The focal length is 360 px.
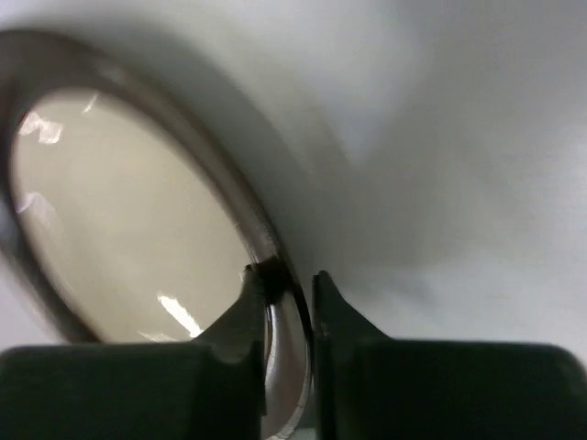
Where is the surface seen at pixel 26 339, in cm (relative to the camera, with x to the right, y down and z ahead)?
(-23.3, 10.3, 31.6)

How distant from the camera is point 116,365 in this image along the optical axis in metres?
0.03

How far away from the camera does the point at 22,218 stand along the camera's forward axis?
217mm

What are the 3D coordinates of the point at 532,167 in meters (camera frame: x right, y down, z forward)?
(0.069, -0.016, 0.100)

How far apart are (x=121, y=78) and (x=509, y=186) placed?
0.460 ft

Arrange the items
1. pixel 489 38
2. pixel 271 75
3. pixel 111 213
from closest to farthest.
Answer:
pixel 489 38 < pixel 271 75 < pixel 111 213

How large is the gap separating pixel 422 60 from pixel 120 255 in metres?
0.17

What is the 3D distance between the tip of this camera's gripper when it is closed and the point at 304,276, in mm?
11

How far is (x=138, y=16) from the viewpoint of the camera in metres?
0.13

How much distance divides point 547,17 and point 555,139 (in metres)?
0.03

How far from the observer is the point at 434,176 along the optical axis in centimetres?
11.3

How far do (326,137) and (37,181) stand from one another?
0.538ft

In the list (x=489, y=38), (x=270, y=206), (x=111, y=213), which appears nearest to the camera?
(x=489, y=38)

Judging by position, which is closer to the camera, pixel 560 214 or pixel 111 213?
pixel 560 214

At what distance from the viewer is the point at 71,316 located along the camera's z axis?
24.3cm

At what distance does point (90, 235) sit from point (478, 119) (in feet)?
0.62

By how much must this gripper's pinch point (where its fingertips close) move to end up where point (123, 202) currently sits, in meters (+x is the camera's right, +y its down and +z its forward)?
(-0.076, -0.033, 0.019)

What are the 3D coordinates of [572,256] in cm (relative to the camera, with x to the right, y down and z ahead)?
(8.6, 1.0, 10.7)

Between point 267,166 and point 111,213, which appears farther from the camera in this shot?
point 111,213

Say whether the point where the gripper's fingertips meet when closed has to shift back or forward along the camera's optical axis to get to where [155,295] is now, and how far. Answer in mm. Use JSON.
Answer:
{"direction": "forward", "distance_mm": 41}

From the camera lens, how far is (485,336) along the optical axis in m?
0.13

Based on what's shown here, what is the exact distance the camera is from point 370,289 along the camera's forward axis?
0.481 ft

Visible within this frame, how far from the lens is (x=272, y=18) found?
0.362 feet

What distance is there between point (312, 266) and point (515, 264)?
0.07 metres

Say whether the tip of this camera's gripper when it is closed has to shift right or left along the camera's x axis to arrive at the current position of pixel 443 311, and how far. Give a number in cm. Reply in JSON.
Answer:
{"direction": "right", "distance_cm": 6.1}

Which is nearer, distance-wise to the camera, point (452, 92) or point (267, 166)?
point (452, 92)

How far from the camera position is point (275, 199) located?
0.14 m
